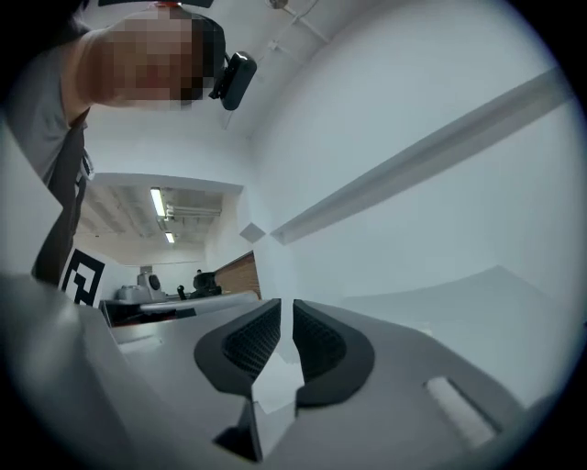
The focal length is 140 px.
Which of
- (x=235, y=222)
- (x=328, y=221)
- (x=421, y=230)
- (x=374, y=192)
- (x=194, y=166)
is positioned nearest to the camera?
(x=421, y=230)

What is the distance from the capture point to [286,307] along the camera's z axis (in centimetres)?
130.6

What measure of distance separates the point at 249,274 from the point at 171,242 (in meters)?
4.171

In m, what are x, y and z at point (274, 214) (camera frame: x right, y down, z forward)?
(-0.186, -0.185, 1.402)

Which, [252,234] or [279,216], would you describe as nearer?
[279,216]

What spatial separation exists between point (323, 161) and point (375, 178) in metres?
0.391

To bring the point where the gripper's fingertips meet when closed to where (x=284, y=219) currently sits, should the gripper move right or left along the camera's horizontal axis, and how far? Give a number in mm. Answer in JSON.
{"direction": "left", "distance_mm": 68}

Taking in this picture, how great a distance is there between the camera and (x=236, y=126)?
160.1 cm

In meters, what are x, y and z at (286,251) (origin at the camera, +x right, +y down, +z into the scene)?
(-0.068, 0.214, 1.498)

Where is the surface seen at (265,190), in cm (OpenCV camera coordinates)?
(-31.1, -47.7, 152.2)

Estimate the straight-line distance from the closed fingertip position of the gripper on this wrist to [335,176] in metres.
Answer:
0.934

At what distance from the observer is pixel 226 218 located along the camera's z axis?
111.20 inches

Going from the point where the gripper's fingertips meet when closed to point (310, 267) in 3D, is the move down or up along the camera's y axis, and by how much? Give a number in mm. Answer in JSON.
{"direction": "down", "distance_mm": 275}

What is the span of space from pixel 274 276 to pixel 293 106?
1786 millimetres

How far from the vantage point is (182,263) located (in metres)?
4.545

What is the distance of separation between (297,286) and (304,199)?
2.892 ft

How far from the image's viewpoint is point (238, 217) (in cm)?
168.9

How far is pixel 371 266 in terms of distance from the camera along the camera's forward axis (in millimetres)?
854

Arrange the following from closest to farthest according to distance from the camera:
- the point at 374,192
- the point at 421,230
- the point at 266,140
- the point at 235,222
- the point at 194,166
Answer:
the point at 421,230 < the point at 374,192 < the point at 194,166 < the point at 266,140 < the point at 235,222

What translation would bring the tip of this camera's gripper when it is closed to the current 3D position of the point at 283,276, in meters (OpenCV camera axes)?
(-0.087, 0.410, 1.295)

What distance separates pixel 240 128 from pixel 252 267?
213.6cm

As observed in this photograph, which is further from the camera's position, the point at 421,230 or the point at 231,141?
the point at 231,141

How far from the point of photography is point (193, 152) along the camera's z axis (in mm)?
1253

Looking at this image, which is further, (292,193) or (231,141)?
(231,141)

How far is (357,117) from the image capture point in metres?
0.714

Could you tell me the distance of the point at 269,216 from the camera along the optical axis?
1472 mm

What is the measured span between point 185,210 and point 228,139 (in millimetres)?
2045
